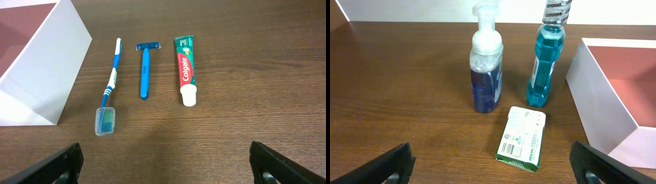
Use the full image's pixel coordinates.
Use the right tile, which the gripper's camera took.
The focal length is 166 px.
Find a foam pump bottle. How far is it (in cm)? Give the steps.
Pixel: (486, 66)
Edges: (469, 55), (502, 57)
Apparent size = √((502 − 469)² + (57 − 55)²) = 33 px
Real size ≈ 4.6 cm
Distance from the camera = focal length × real size / apparent size = 166 × 4.6 / 33 = 23.1 cm
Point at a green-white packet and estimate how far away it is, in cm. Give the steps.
Pixel: (522, 136)
Edges: (515, 166), (533, 110)
Apparent size = √((533 − 515)² + (166 − 110)²) = 59 px
Real size ≈ 8.8 cm
Distance from the camera = focal length × real size / apparent size = 166 × 8.8 / 59 = 24.8 cm
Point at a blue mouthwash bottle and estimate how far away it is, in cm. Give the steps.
Pixel: (546, 61)
Edges: (535, 49), (560, 54)
Apparent size = √((560 − 535)² + (54 − 49)²) = 25 px
Real size ≈ 3.5 cm
Distance from the camera = focal length × real size / apparent size = 166 × 3.5 / 25 = 23.2 cm
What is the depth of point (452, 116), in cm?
28.9
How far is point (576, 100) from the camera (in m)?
0.31
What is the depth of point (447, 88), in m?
0.34
